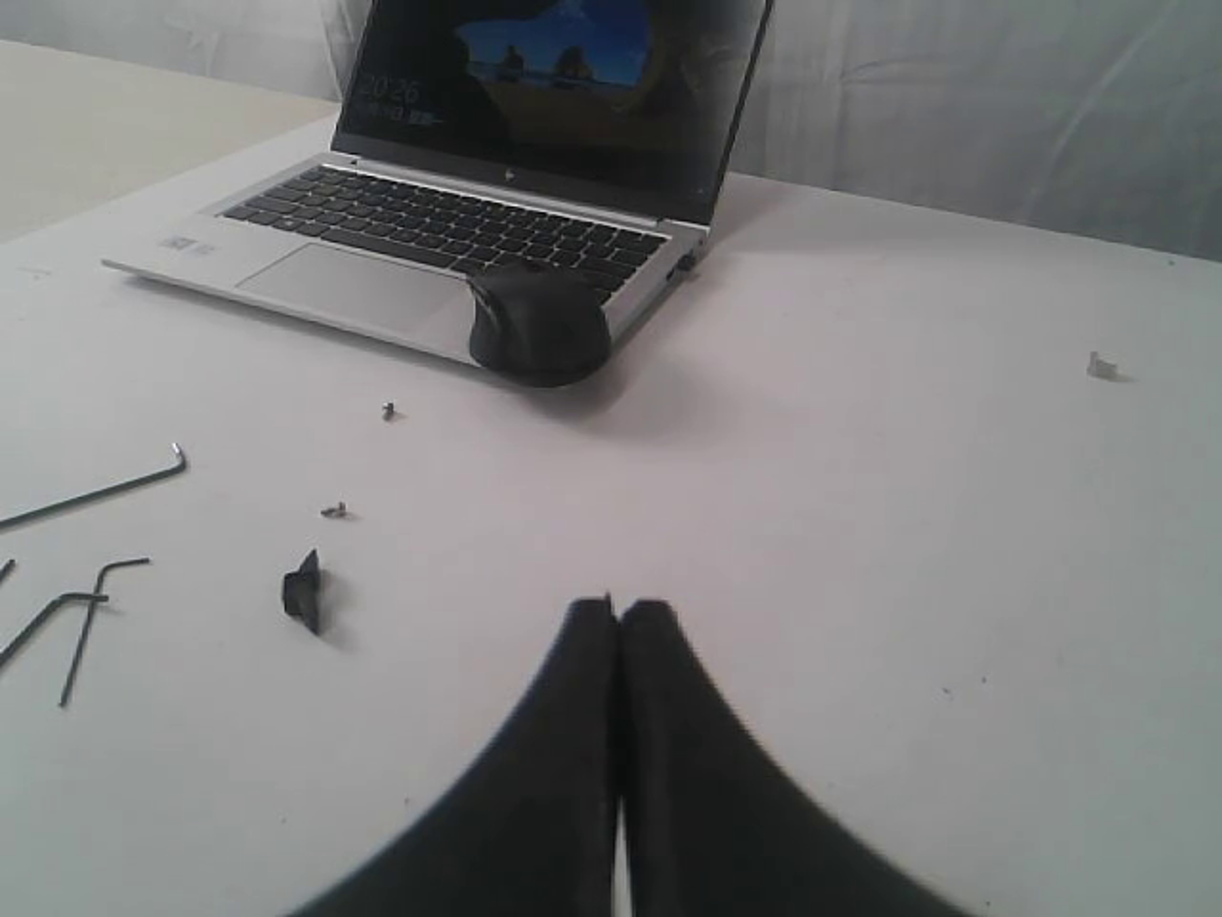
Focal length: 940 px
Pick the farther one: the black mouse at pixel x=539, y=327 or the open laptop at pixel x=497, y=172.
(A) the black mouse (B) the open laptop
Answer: B
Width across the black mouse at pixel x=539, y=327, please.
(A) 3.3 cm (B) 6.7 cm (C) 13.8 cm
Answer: B
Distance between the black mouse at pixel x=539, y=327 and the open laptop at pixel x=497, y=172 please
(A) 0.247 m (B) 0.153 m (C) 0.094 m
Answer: A
